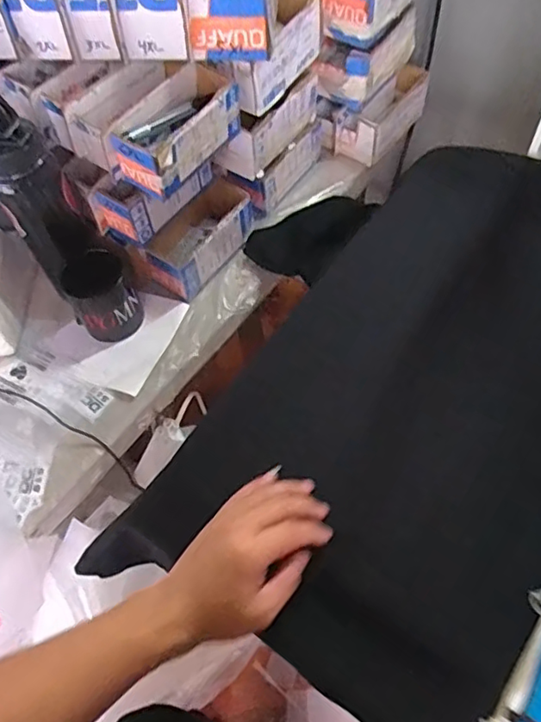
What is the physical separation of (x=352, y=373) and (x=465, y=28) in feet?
2.00

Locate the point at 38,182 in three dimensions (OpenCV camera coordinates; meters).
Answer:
(-0.264, -0.203, 0.648)

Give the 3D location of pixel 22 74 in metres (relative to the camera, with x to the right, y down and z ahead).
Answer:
(-0.302, -0.349, 0.695)

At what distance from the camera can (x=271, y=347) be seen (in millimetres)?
591

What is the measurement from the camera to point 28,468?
26.28 inches

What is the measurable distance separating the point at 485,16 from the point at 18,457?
901 mm

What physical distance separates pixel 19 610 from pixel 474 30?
1014 mm

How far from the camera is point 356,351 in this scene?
23.80 inches

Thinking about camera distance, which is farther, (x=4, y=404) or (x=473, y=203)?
(x=4, y=404)

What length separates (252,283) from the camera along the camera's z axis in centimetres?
80.0

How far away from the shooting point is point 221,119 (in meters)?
0.68

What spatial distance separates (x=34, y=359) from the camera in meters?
0.76

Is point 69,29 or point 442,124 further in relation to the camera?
point 442,124

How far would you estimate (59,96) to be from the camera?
0.68m

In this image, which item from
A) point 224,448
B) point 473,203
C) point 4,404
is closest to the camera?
point 224,448

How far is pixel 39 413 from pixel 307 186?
52.4 cm

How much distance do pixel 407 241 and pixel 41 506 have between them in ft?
1.67

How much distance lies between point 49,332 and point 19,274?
90 millimetres

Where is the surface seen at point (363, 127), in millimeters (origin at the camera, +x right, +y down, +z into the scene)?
(137, -346, 844)

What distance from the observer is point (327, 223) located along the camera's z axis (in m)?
0.81

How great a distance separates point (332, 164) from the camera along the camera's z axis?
36.56 inches

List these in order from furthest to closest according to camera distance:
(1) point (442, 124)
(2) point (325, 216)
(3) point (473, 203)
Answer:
(1) point (442, 124) > (2) point (325, 216) > (3) point (473, 203)

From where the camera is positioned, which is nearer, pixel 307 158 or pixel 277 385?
pixel 277 385
